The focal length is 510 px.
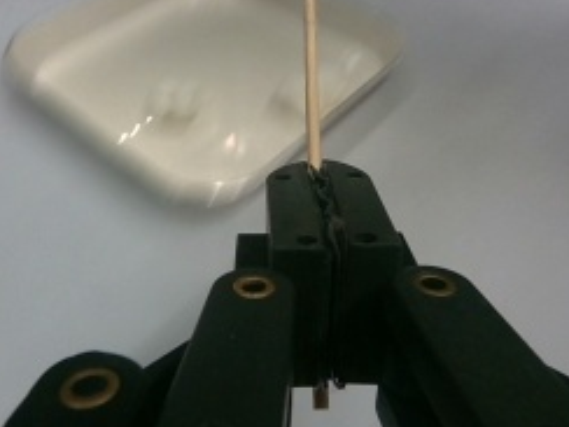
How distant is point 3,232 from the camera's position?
7.48 inches

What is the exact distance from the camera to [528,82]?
263mm

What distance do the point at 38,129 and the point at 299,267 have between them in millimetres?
191

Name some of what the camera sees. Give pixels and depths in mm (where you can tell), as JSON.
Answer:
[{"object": "thin wooden skewer", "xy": [308, 38]}, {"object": "white square tray", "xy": [122, 59], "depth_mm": 254}]

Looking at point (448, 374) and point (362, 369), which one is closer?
point (448, 374)

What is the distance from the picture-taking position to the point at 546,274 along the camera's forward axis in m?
0.193

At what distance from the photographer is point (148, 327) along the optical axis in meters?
0.171

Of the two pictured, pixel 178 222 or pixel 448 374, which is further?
pixel 178 222

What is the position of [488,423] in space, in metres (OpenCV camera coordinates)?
(0.020, 0.020, 0.051)

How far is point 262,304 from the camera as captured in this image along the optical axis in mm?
69

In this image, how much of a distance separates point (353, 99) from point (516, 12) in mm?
149

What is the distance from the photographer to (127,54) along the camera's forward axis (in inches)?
10.13

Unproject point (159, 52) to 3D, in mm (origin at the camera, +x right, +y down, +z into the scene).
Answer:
(-66, -85, 260)

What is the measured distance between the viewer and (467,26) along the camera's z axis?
29.3cm

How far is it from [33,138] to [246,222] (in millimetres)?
106

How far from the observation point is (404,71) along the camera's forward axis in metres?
0.263

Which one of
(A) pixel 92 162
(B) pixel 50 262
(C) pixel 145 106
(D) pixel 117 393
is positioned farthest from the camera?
(C) pixel 145 106

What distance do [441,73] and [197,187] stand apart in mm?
146
